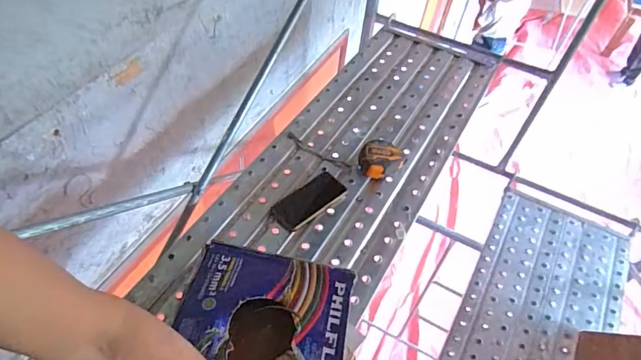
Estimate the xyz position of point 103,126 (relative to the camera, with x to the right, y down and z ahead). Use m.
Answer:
(-0.465, -0.114, 0.923)

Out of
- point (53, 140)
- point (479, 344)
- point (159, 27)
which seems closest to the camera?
point (53, 140)

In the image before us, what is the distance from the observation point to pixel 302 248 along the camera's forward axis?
0.845 metres

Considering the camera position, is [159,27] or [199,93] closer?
[159,27]

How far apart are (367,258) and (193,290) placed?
0.333 meters

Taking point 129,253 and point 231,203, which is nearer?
point 231,203

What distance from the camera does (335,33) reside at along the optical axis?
5.982 feet

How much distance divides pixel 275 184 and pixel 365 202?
0.662 ft

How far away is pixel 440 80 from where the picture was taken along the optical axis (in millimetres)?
1221

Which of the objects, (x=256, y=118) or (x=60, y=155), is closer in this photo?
(x=60, y=155)

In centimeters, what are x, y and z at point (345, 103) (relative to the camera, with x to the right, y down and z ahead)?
(6.2, -19.6, 114.0)

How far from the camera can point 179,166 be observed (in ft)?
4.069

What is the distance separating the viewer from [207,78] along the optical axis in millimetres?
1186

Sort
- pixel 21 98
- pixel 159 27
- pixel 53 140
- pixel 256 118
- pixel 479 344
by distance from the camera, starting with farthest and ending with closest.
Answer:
pixel 256 118 > pixel 479 344 > pixel 159 27 > pixel 53 140 > pixel 21 98

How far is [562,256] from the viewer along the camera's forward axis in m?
1.369

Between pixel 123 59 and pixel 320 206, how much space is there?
507 mm

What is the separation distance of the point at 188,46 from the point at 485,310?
1066 mm

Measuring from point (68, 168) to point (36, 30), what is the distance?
279mm

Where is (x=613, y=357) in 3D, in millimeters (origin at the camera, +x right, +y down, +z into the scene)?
(749, 455, 1114)

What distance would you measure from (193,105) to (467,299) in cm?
94.9

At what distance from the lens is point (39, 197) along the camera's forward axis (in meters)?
0.835

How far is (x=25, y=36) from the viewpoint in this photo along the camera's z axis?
70.4 cm

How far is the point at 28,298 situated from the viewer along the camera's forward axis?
0.302m
